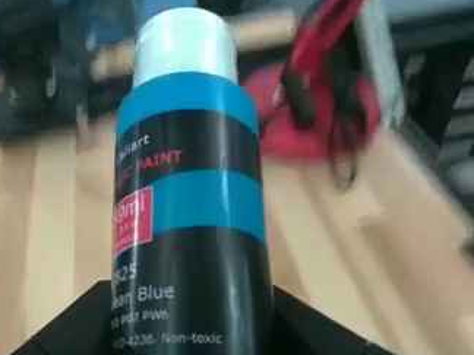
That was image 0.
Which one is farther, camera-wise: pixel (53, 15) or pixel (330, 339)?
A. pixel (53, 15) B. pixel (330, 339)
A.
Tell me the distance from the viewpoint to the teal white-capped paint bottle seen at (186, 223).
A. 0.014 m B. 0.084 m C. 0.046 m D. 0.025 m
B.
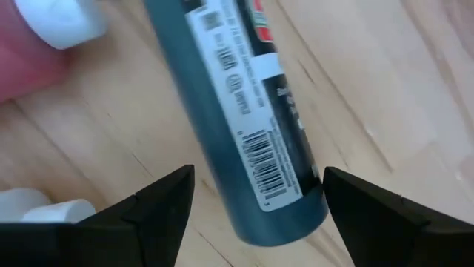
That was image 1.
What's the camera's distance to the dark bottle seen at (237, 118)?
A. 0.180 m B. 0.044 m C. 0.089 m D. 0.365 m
C.
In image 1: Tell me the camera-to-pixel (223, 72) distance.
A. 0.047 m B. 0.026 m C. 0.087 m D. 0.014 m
C.
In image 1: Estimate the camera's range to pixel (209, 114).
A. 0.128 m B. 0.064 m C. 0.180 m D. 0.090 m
D.
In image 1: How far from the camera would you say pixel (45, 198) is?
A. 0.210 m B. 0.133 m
B.
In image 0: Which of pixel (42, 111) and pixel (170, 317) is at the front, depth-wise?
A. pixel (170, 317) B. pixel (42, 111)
A.
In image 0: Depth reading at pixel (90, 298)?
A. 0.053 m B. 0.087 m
B.
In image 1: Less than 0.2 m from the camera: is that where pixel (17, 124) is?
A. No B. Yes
B.
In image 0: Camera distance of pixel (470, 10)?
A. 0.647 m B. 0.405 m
A.
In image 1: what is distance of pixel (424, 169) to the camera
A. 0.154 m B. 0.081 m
A.
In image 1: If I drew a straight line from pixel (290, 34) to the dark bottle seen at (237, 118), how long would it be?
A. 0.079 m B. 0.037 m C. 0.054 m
A.
